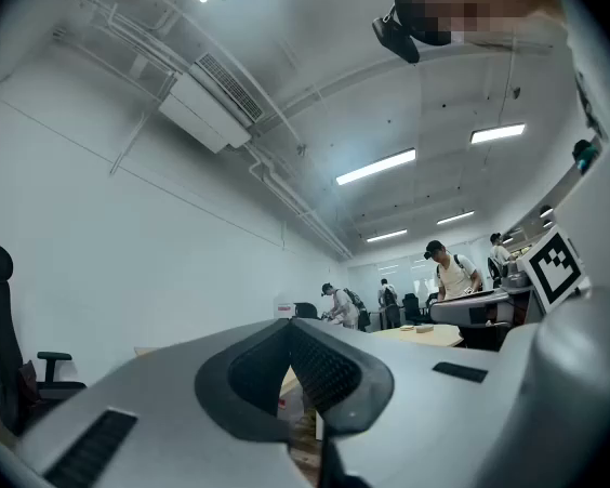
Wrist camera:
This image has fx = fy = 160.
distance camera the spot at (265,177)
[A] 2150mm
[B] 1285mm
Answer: A
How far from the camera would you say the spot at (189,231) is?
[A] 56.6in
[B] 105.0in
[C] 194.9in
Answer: A
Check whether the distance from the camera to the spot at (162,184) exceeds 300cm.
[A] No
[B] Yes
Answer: A
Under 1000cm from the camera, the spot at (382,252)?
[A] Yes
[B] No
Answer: A
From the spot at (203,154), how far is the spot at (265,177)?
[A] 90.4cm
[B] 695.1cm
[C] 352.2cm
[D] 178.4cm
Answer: A
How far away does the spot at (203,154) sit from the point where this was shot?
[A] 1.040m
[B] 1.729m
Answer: B
